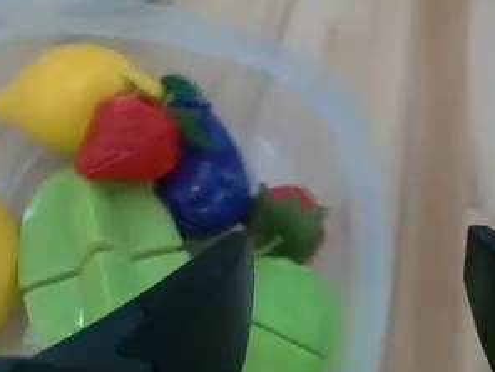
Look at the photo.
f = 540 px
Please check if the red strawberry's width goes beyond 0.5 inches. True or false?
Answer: true
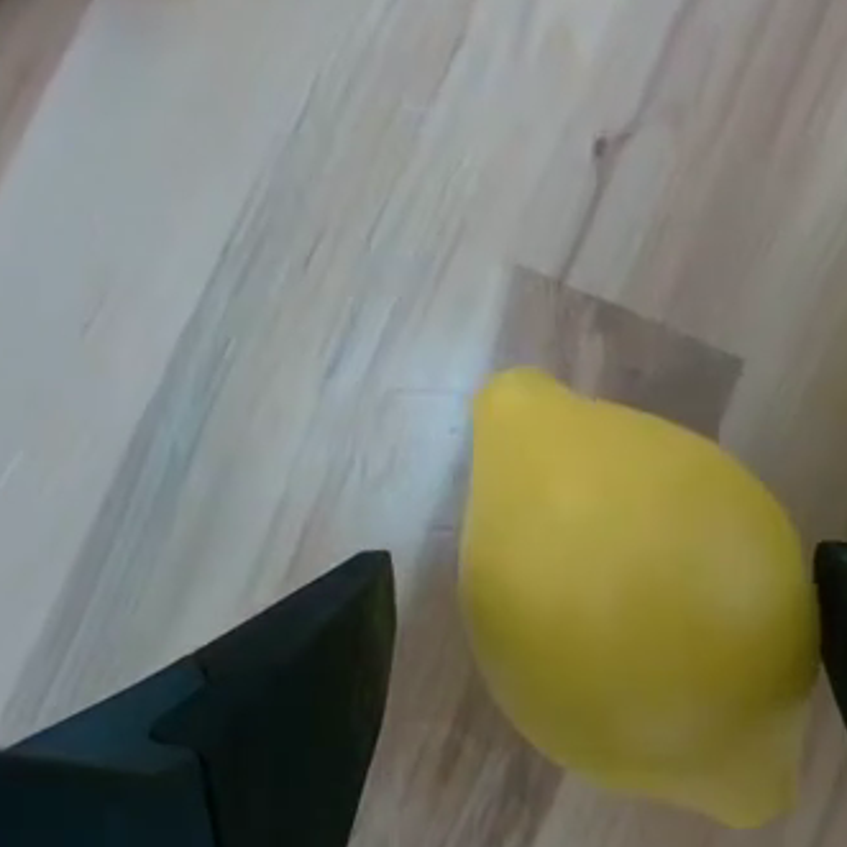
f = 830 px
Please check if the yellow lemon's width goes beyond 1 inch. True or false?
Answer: true
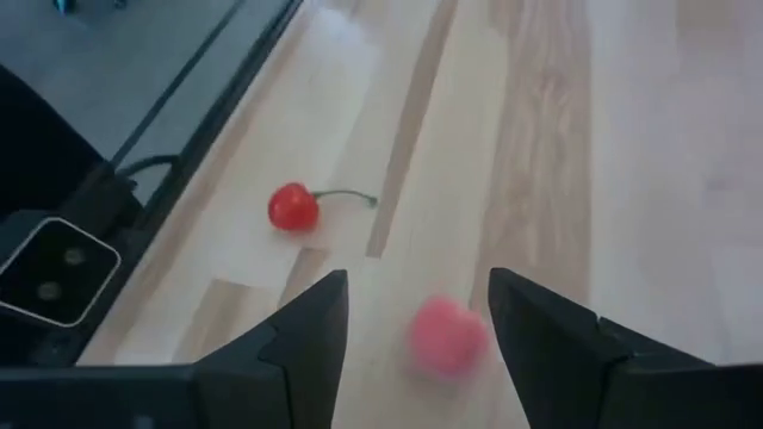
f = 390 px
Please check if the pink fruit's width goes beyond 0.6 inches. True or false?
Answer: true
